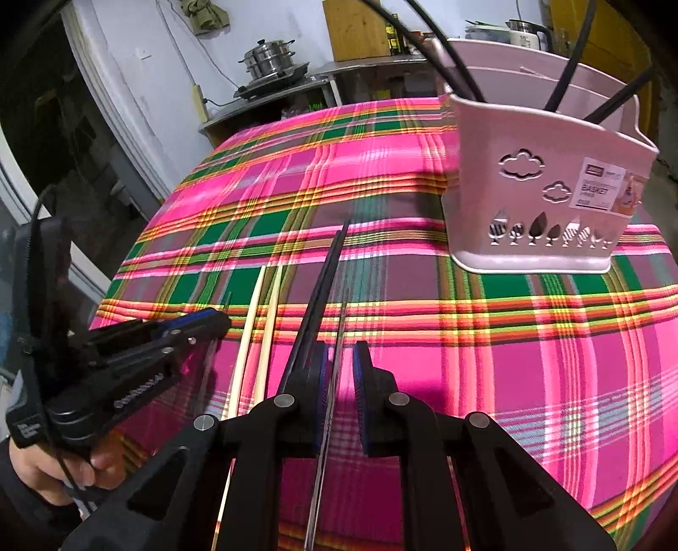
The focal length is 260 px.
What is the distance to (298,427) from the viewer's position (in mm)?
69

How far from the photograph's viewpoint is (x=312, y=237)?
8.63 inches

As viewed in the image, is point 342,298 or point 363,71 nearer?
point 342,298

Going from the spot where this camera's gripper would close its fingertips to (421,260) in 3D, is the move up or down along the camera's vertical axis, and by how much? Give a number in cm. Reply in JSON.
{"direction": "up", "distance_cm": 5.4}

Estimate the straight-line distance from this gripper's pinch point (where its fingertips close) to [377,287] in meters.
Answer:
0.06

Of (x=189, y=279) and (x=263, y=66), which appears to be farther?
(x=263, y=66)

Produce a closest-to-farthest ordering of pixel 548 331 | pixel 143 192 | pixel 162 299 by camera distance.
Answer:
1. pixel 548 331
2. pixel 162 299
3. pixel 143 192

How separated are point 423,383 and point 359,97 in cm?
149.1

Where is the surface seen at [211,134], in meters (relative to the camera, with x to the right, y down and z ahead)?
(-0.702, -0.837, 1.147)

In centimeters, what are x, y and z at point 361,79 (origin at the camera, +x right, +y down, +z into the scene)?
(12.5, -109.8, 107.2)

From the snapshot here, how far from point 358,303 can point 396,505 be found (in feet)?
0.41

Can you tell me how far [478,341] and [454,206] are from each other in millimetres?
115

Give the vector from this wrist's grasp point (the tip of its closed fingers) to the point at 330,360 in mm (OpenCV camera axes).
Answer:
(-6, 8, 21)

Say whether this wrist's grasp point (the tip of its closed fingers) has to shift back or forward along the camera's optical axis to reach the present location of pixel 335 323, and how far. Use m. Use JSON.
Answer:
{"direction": "forward", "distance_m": 0.036}

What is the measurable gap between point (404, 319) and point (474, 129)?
11.3 cm

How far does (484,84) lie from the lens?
0.315 ft

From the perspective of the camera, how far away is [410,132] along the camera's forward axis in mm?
299

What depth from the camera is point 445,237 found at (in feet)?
0.60

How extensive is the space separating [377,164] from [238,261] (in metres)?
0.18

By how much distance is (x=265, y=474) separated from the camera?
0.159 ft

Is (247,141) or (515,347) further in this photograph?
(247,141)

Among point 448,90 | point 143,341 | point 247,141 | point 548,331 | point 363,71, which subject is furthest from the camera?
point 363,71

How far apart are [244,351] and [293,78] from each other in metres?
1.28

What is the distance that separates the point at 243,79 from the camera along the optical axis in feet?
3.93

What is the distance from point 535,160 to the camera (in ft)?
0.29

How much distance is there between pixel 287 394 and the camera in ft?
0.26

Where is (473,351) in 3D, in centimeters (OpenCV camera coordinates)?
(7.6, 3.7, 12.9)
